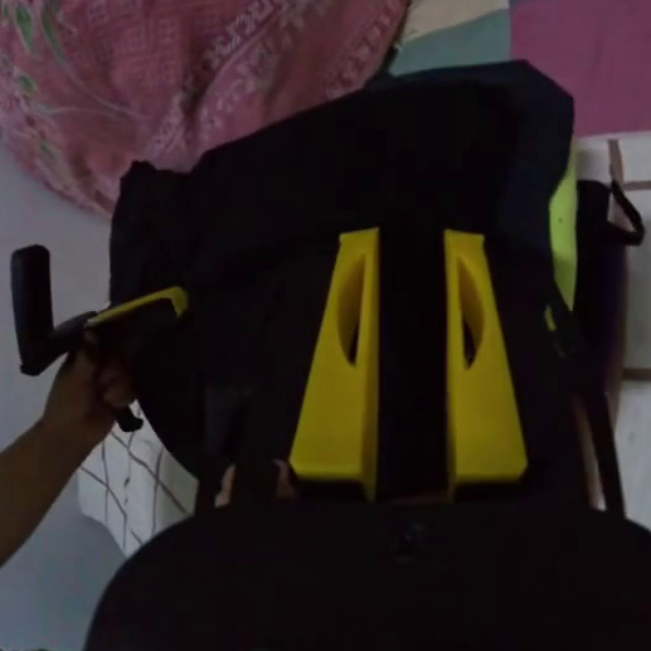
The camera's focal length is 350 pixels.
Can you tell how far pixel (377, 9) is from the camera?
From the viewpoint of this photo, pixel (377, 9) is 32.6 in away.
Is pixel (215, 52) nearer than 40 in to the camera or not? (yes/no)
Yes
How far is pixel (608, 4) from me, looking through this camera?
The z-distance from the camera to pixel (608, 4) is 13.9 in.
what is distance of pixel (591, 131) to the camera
The z-distance from the camera to pixel (591, 131) is 16.4 in.
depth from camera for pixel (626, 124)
Pixel (626, 124) lies at roughly 14.5 in from the camera.
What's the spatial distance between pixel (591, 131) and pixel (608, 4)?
The real-world distance between pixel (591, 131) and pixel (608, 4) is approximately 14.4 in.
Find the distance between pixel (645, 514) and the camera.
The camera sees pixel (645, 514) at a depth of 12.3 in.
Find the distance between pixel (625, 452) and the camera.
Looking through the camera, pixel (625, 452) is about 13.9 in away.
